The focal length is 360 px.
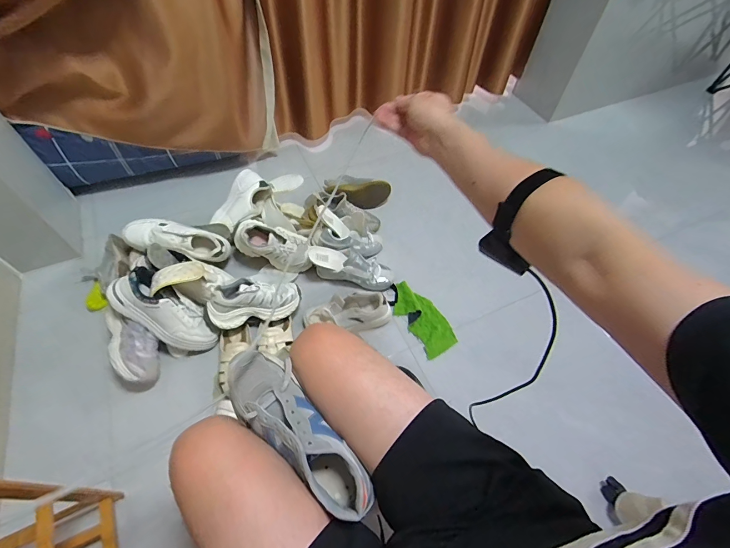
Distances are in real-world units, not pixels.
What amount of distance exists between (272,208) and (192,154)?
1.416ft

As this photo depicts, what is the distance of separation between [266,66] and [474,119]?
3.838 ft

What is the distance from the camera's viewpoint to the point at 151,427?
96.4 centimetres

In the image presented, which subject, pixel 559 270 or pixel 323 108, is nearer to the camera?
pixel 559 270

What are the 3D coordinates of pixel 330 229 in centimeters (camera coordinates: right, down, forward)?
(-10.8, -14.0, 112.9)

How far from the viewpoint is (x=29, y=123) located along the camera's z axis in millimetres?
1108

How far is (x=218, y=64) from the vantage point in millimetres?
1093

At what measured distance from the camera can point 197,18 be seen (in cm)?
97.8

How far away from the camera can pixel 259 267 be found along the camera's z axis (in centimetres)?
128.1

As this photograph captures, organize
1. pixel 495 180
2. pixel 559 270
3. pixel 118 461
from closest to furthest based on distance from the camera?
pixel 559 270, pixel 495 180, pixel 118 461

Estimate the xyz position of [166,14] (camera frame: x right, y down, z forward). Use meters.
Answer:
(-0.517, -0.677, 0.943)

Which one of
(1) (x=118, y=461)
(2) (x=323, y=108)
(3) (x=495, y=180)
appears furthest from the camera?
(2) (x=323, y=108)

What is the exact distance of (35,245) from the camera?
3.774 feet

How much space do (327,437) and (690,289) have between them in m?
0.43

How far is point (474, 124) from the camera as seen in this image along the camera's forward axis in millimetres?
1959

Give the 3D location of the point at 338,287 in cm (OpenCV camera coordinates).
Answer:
(-8.7, 4.2, 117.3)

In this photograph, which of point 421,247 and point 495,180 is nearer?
point 495,180

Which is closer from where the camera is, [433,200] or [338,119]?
[433,200]

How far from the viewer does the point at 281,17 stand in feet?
3.98

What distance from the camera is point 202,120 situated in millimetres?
1228

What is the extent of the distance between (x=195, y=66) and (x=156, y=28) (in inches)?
5.06

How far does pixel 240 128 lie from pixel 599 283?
4.250 ft

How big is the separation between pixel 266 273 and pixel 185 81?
2.059 feet
